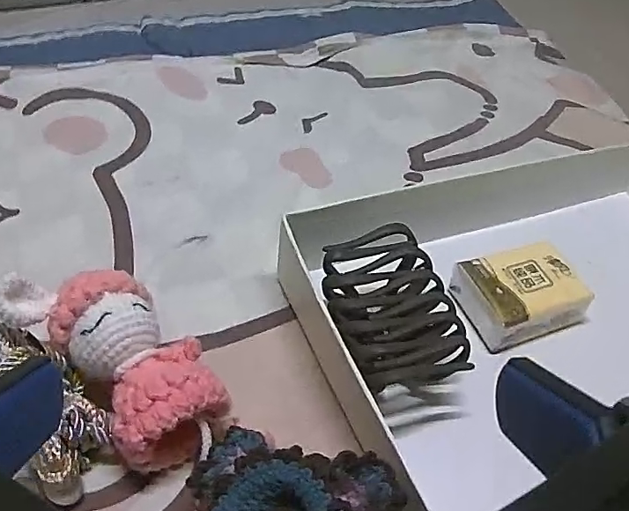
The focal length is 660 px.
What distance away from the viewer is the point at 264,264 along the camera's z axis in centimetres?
40.4

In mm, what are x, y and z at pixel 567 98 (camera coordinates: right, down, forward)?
(240, -145, 577)

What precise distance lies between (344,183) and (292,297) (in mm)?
122

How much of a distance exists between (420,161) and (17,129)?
30.3 centimetres

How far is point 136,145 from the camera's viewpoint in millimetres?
455

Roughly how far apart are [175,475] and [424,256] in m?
0.18

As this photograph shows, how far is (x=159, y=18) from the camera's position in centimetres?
61.3

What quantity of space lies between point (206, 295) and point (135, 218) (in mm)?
76

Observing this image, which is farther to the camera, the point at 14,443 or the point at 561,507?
the point at 14,443

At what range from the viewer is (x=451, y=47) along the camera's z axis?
0.61 meters

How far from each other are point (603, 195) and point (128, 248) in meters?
0.36

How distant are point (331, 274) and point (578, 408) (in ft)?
0.83

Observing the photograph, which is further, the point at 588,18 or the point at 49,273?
the point at 588,18

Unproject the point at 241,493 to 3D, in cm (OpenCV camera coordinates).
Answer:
(-2.8, 9.4, 24.7)

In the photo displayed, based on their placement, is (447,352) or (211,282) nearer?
(447,352)

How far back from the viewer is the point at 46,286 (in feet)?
1.18

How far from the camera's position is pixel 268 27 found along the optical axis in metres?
0.61

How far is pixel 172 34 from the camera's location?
580mm

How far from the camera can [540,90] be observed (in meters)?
0.58

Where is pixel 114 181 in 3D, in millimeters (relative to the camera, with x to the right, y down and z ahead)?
(-135, -49, 427)

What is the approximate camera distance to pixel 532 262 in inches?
15.45

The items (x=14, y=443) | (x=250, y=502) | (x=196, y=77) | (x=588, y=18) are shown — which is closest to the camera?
(x=14, y=443)

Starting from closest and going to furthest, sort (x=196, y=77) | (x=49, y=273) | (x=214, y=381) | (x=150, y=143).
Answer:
(x=214, y=381) < (x=49, y=273) < (x=150, y=143) < (x=196, y=77)
